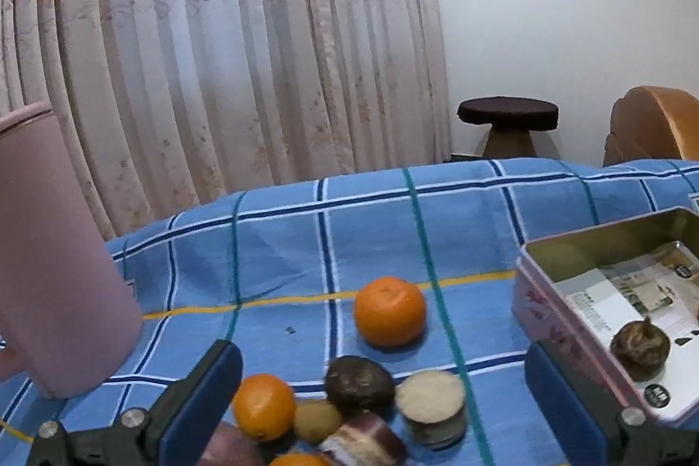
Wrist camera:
further back: the lone orange or the small tan fruit at (317, 421) - The lone orange
front-most of the tin tray, the brown mangosteen - The brown mangosteen
real distance the small tan fruit at (317, 421) to the dark round fruit at (360, 382) - 30 mm
the lone orange grasp width - 46 mm
measured depth of the dark round fruit at (360, 382) - 169 mm
